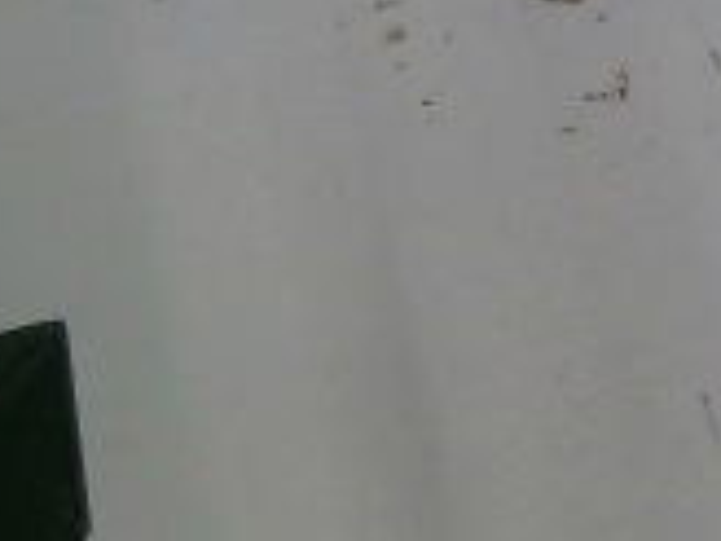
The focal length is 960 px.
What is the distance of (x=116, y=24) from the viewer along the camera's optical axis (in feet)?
0.92

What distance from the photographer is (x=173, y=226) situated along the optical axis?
26.6 cm

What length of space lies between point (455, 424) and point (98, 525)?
9.5 centimetres

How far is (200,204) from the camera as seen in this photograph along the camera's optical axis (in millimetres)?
268

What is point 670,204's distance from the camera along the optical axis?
0.27 metres

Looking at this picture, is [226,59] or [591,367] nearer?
[591,367]

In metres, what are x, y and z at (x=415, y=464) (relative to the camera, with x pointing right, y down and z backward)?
(0.015, 0.051, -0.250)

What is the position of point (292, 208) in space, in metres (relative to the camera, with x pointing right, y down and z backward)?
(-0.018, -0.017, -0.267)

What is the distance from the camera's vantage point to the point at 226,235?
266 mm

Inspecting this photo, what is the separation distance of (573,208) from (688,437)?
0.231ft

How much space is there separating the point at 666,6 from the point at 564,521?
0.15 meters

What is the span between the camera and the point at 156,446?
9.90 inches

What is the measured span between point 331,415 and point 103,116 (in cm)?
10.6

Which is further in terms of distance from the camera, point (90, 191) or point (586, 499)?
point (90, 191)

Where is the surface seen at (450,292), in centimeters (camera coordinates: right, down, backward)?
(2.5, 0.6, -26.1)

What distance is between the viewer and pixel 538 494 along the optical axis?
247mm

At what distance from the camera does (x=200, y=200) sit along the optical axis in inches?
10.56

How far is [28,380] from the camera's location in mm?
85

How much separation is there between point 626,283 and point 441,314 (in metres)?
0.05

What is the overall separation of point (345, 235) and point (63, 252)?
76 mm
